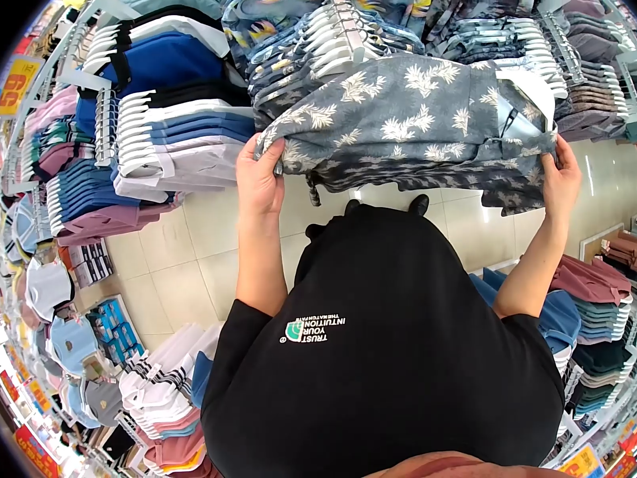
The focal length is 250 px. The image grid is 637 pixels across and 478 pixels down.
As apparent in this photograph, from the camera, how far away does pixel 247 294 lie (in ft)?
1.27

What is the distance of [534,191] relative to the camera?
0.32m

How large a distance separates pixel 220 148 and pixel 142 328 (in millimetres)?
2260

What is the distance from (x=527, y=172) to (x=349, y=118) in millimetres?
324

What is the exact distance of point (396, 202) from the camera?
1.57 m

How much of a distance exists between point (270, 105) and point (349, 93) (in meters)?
0.28

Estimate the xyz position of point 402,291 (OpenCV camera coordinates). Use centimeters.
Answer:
(9.3, 5.8, 25.6)

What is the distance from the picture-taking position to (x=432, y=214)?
4.784 ft

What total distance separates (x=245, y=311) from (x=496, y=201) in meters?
0.61

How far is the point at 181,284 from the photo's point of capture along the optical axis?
6.252ft

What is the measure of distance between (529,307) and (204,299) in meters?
2.07

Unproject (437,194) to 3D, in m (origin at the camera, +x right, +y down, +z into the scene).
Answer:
(0.765, -0.298, 1.437)

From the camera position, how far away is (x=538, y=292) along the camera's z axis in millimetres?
288

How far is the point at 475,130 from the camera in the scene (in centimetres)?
27.7

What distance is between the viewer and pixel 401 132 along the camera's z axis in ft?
0.98

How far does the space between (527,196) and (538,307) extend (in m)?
0.22

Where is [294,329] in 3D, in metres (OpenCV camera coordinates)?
(-0.026, 0.098, 0.253)

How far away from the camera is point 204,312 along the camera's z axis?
1862 mm
